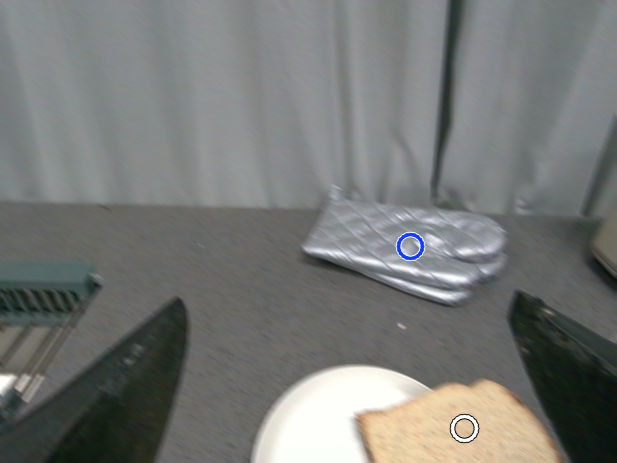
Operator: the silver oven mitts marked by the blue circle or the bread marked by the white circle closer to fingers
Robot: The bread.
